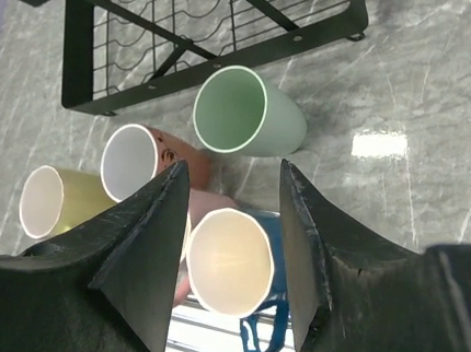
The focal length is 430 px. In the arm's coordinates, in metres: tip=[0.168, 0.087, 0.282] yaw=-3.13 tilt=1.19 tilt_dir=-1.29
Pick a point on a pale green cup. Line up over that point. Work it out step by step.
Pale green cup: at (244, 116)
Where the gripper would land: (421, 201)
Gap right in the picture ~ -0.149 m
Gap up in the picture ~ 0.085 m
Picture right, in the arm's axes = (cos(yaw), sin(yaw)) = (cos(-3.13), sin(-3.13)) = (-1.000, -0.012)
Picture up, in the arm's axes = (-sin(yaw), cos(yaw)) = (0.012, -1.000)
Move = gap right * picture right + gap up * picture up = -0.149 * (-1.000, -0.012) + 0.085 * (0.012, -1.000) = (0.150, -0.083) m
New position = tip + move = (0.168, 0.087) + (0.150, -0.083) = (0.318, 0.004) m
Length of the move = sqrt(0.150**2 + (-0.083)**2) = 0.171 m
Lined up before moving (within 0.02 m)? 0.171 >= 0.02, so no
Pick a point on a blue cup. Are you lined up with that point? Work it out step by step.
Blue cup: at (234, 258)
Where the gripper would land: (421, 201)
Gap right in the picture ~ -0.131 m
Gap up in the picture ~ -0.046 m
Picture right, in the arm's axes = (cos(yaw), sin(yaw)) = (cos(-3.13), sin(-3.13)) = (-1.000, -0.012)
Picture up, in the arm's axes = (-sin(yaw), cos(yaw)) = (0.012, -1.000)
Move = gap right * picture right + gap up * picture up = -0.131 * (-1.000, -0.012) + (-0.046) * (0.012, -1.000) = (0.130, 0.048) m
New position = tip + move = (0.168, 0.087) + (0.130, 0.048) = (0.298, 0.135) m
Length of the move = sqrt(0.130**2 + 0.048**2) = 0.139 m
Lined up (within 0.02 m)? 0.139 >= 0.02, so no
